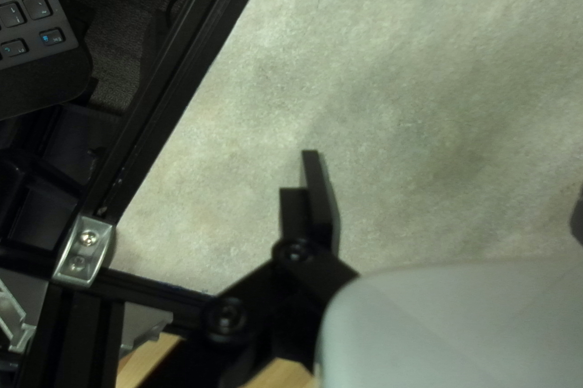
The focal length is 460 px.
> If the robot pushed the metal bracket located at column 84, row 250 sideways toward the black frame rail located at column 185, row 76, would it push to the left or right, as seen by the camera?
Right
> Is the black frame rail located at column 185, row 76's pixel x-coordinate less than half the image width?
Yes
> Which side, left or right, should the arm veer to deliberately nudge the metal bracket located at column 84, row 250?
Left
